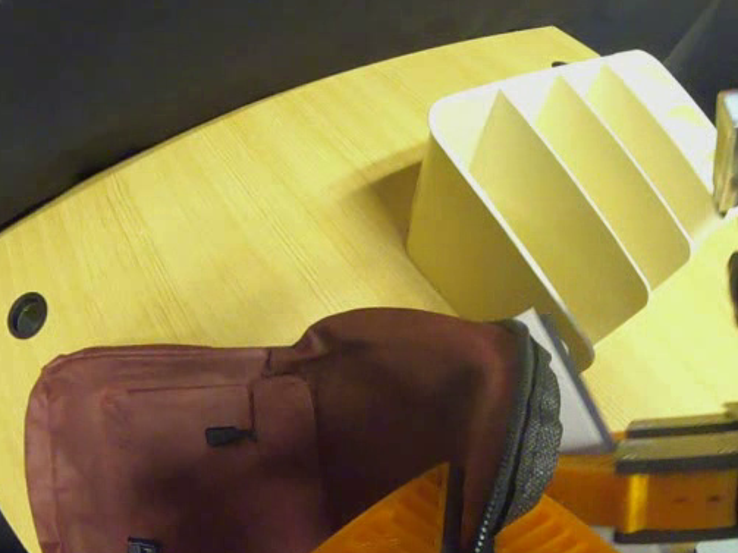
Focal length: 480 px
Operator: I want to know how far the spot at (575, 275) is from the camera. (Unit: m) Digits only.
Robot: 0.410
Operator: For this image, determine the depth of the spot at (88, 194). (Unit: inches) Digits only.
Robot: 20.3
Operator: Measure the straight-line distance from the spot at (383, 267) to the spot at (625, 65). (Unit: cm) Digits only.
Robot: 39.6
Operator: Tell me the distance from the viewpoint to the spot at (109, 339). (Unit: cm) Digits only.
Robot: 42.7
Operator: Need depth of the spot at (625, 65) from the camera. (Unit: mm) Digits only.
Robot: 442
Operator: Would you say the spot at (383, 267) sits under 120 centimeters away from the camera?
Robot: yes
